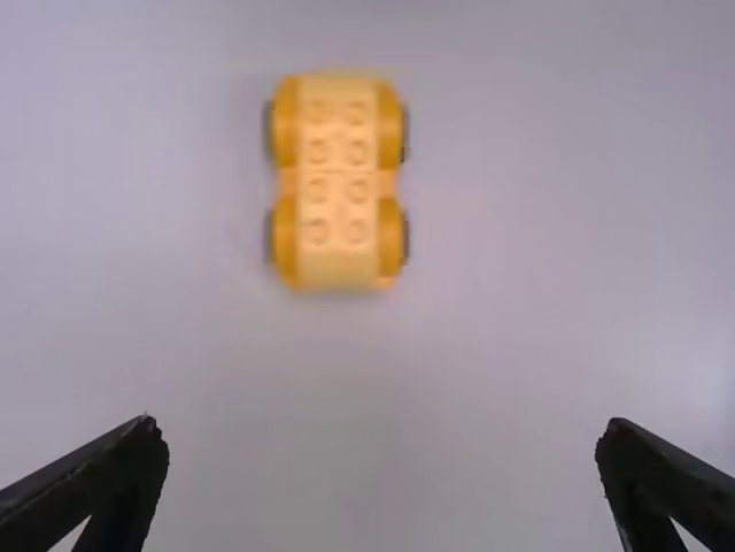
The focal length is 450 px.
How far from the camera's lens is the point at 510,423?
224 mm

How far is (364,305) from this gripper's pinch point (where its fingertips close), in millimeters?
123

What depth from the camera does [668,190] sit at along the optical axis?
0.767 feet

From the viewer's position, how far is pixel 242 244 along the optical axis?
210mm

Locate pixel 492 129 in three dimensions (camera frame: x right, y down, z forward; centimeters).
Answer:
(5.7, -7.5, 22.4)

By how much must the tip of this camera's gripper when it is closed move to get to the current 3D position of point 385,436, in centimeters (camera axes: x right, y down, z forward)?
(0.3, 4.1, 12.2)

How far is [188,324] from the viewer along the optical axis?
0.207m

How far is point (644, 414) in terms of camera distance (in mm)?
232

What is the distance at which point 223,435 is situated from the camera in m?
0.209

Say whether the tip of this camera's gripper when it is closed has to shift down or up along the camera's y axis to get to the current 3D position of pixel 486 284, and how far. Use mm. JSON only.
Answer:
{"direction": "up", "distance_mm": 32}

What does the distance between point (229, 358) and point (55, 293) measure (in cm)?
8.3

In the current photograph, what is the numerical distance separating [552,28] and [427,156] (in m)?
0.095

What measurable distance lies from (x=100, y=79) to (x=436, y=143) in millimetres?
159

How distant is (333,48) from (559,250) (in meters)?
0.150

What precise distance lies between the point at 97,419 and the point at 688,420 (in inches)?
11.58

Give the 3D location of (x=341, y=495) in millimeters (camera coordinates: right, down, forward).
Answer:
(-17, 103, 214)

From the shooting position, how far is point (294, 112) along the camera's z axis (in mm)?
177

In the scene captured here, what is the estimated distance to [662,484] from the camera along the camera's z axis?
0.243ft

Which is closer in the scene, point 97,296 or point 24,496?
point 24,496

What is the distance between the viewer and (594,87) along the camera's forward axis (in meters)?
0.230

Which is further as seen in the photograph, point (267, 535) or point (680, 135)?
point (680, 135)

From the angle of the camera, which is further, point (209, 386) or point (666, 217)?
point (666, 217)

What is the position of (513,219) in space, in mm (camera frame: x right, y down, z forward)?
(68, -31, 225)

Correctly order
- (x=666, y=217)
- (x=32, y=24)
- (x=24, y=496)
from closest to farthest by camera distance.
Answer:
(x=24, y=496) → (x=32, y=24) → (x=666, y=217)

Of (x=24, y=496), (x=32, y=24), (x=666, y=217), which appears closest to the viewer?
(x=24, y=496)

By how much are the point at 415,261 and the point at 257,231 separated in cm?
7.6

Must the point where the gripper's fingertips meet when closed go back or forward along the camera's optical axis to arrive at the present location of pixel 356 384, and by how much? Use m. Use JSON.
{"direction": "forward", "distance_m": 0.121}
